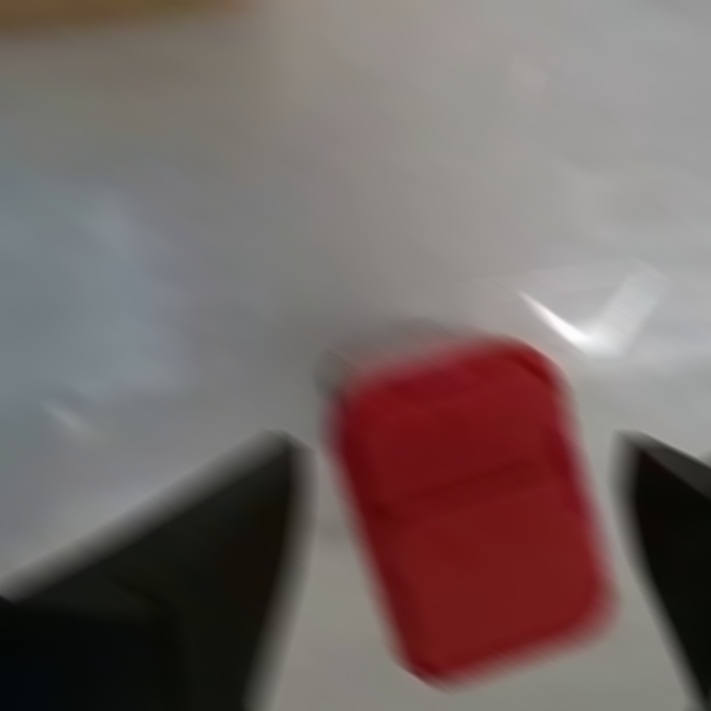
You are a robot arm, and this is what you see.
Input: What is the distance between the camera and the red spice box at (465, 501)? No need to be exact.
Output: approx. 125mm
